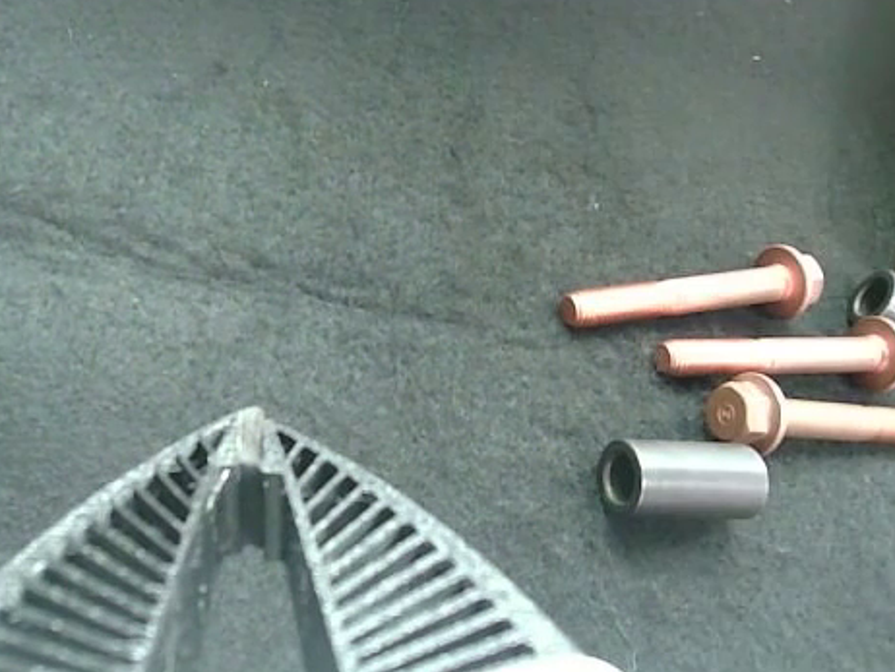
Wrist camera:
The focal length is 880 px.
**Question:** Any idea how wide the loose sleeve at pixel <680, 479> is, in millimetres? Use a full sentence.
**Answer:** The loose sleeve at pixel <680, 479> is approximately 16 mm in width.

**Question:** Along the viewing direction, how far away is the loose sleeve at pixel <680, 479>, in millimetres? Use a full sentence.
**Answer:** The loose sleeve at pixel <680, 479> has a depth from the camera of 190 mm.

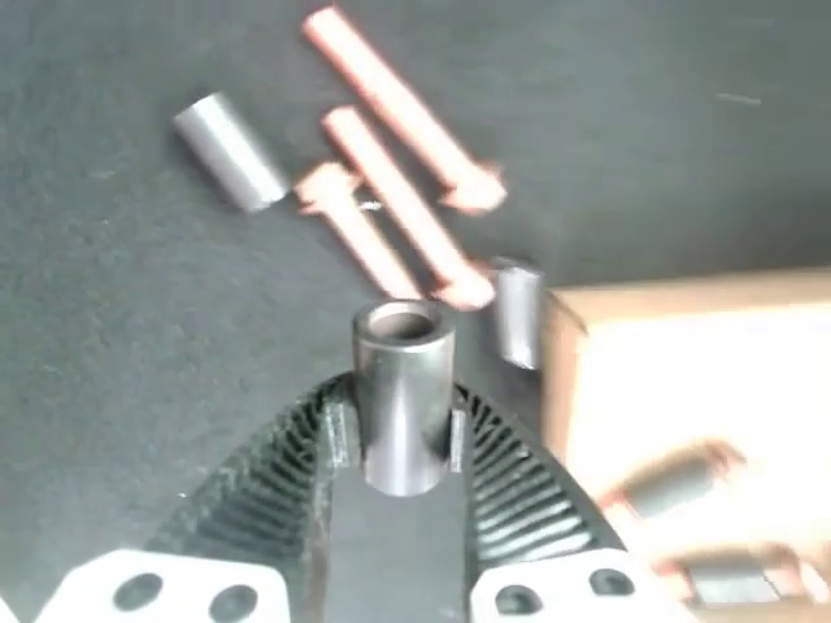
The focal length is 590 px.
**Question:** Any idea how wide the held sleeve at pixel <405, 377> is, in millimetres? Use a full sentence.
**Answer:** The held sleeve at pixel <405, 377> is approximately 19 mm in width.

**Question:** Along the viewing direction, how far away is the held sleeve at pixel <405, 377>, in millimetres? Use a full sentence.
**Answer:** The held sleeve at pixel <405, 377> has a depth from the camera of 109 mm.

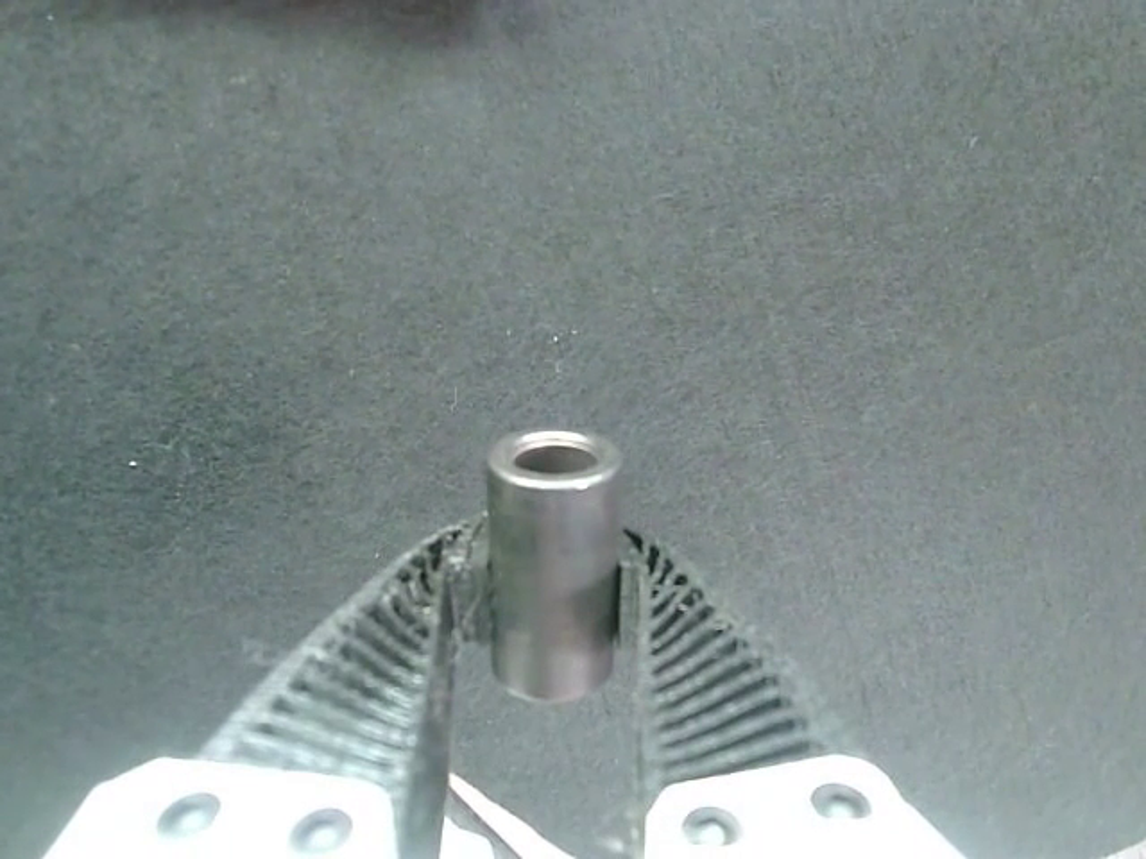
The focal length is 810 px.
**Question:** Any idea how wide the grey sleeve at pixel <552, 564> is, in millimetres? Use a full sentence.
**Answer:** The grey sleeve at pixel <552, 564> is approximately 20 mm in width.

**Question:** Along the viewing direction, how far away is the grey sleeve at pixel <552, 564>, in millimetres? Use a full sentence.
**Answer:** The grey sleeve at pixel <552, 564> has a depth from the camera of 116 mm.

